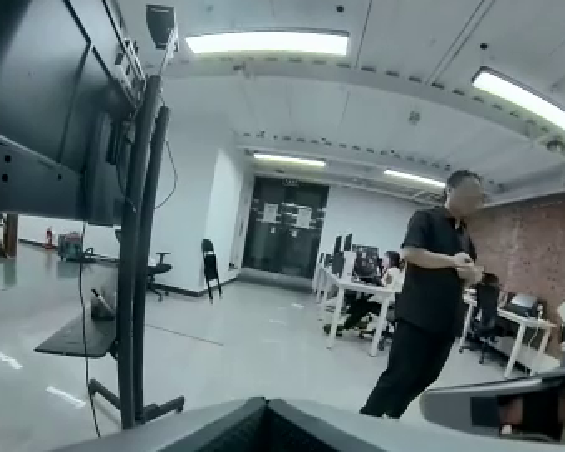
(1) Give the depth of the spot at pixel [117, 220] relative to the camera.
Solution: 0.73 m
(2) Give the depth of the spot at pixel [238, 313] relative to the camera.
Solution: 3.23 m
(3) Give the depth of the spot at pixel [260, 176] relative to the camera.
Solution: 5.31 m
